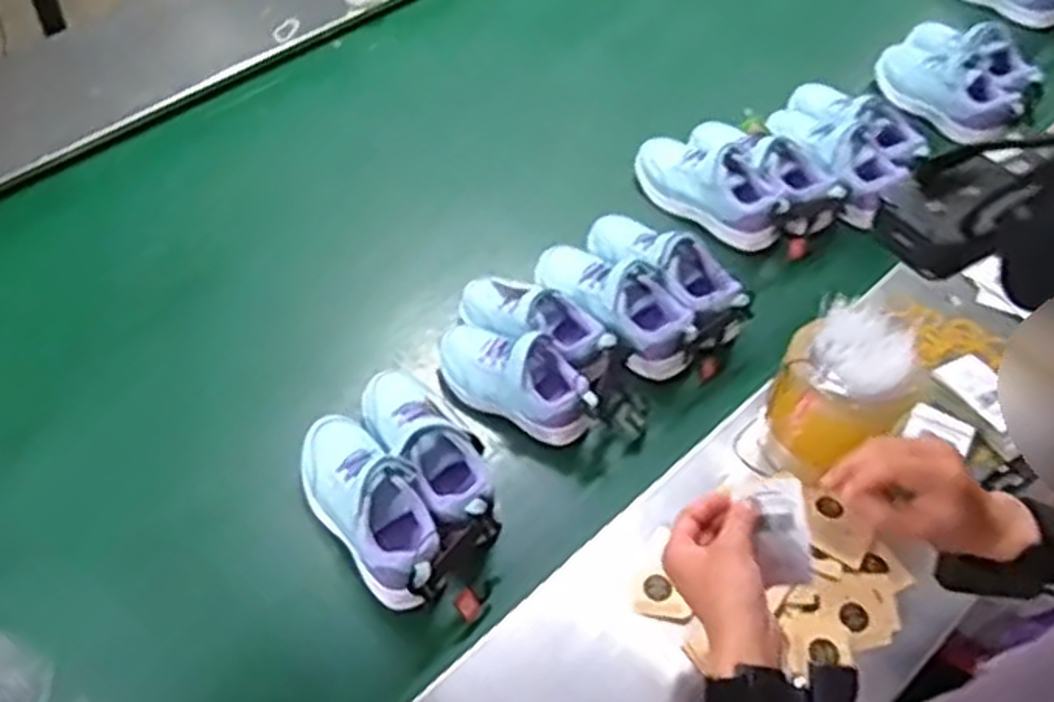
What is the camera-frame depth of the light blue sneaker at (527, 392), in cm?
91.4
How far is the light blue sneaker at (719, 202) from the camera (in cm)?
108.7
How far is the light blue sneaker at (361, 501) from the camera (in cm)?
82.6
